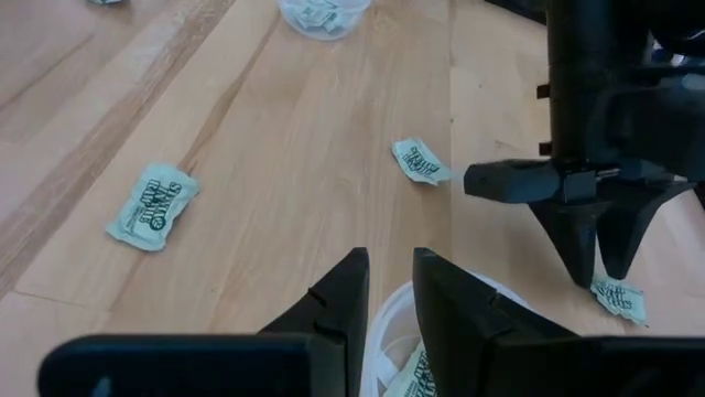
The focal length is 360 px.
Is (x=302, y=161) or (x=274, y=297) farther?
(x=302, y=161)

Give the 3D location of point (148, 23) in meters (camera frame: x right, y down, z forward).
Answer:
(-0.175, -0.150, 0.300)

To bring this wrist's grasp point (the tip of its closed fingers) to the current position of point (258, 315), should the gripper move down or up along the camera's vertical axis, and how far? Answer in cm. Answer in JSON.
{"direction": "down", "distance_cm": 4.5}

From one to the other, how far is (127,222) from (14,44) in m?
0.174

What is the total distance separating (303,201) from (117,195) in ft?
0.368

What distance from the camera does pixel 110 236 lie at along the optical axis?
0.198m

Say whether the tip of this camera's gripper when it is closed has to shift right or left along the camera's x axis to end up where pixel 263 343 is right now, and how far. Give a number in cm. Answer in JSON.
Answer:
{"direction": "left", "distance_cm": 1.9}

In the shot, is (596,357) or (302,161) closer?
(596,357)

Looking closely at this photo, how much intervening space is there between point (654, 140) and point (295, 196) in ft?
0.701

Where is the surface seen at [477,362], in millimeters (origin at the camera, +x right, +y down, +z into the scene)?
(22, 29, 63)

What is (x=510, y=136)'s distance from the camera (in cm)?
35.5

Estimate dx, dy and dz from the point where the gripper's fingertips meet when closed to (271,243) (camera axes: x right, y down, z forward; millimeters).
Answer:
(-62, 8, 113)

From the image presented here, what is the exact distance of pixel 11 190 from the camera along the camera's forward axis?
19.7 cm

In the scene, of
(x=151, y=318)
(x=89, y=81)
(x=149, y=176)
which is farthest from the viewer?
(x=89, y=81)

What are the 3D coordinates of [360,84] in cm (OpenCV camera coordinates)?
(0.6, -10.9, 33.4)

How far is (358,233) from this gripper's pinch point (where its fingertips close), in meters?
0.136

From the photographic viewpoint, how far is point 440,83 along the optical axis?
37.2 centimetres

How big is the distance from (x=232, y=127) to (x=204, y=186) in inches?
2.22

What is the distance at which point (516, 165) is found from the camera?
0.213 m

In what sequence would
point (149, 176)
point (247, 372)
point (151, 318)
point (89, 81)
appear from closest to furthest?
point (247, 372) → point (151, 318) → point (149, 176) → point (89, 81)

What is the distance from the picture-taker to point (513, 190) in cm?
20.5

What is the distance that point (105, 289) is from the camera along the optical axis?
183mm

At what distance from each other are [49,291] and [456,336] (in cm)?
20.2

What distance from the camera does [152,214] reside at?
0.672 ft

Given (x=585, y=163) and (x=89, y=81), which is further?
(x=89, y=81)

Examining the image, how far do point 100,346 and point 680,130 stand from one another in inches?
9.65

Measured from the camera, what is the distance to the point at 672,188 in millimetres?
225
